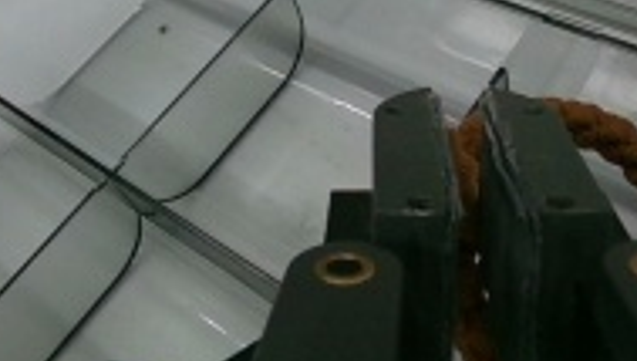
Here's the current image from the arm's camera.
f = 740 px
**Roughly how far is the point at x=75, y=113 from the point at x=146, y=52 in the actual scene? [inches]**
1.0in

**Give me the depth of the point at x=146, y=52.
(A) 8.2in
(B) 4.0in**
(A) 8.2in

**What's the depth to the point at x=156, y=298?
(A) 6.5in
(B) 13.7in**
(A) 6.5in

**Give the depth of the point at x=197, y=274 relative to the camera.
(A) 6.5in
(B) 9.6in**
(A) 6.5in

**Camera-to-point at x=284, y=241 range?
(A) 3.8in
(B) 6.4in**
(B) 6.4in

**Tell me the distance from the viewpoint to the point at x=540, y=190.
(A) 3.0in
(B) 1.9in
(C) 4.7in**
(A) 3.0in

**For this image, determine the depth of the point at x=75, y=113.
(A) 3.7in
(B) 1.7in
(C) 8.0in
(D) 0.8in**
(C) 8.0in

